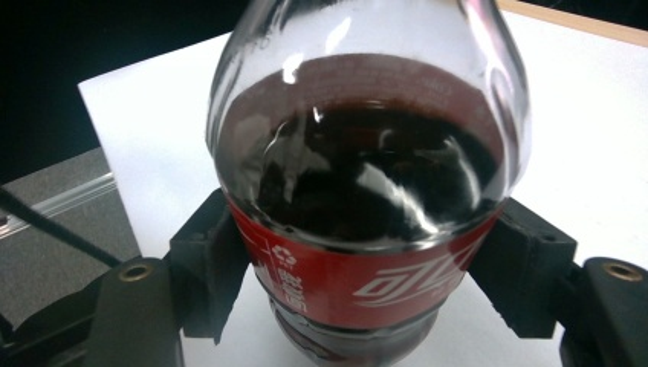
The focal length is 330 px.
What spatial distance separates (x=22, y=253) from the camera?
114.1 centimetres

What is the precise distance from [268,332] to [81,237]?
49.61 inches

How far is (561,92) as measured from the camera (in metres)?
0.29

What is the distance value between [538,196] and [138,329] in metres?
0.24

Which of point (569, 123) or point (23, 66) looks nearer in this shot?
point (569, 123)

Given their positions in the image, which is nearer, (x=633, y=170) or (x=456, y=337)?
(x=456, y=337)

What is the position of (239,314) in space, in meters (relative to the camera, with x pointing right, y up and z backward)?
(-0.046, -0.072, -0.182)

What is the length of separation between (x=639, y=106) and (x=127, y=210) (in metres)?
0.41

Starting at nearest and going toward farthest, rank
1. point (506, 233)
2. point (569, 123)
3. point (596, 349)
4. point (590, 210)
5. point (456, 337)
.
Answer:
1. point (596, 349)
2. point (506, 233)
3. point (456, 337)
4. point (590, 210)
5. point (569, 123)

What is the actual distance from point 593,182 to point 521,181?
0.04 metres

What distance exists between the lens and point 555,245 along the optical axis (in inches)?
2.83

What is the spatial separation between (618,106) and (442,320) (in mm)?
247

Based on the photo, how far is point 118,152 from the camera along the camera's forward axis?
297 millimetres

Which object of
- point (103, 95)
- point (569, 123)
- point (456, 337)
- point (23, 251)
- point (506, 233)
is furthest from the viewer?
point (23, 251)

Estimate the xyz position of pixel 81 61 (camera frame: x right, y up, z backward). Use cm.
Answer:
(-64.8, 32.5, -88.4)

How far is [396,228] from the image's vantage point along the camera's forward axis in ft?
0.21

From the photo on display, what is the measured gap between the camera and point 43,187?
53.43 inches

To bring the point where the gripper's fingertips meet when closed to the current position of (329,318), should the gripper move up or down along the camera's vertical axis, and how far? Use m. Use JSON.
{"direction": "down", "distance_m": 0.026}

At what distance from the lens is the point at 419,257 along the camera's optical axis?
0.06 m

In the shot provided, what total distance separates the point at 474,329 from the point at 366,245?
0.14 m

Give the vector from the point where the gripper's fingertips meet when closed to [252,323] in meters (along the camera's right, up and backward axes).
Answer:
(-0.047, -0.069, -0.065)

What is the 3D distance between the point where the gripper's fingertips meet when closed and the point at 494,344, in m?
0.11

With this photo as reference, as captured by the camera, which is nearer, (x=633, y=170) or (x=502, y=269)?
(x=502, y=269)

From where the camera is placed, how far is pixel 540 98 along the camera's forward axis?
0.949 ft

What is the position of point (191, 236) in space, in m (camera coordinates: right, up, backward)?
(-0.029, -0.012, -0.074)

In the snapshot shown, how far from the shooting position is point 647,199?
20.6 cm

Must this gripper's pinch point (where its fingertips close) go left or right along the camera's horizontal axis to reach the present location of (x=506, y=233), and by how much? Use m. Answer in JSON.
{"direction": "right", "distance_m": 0.036}
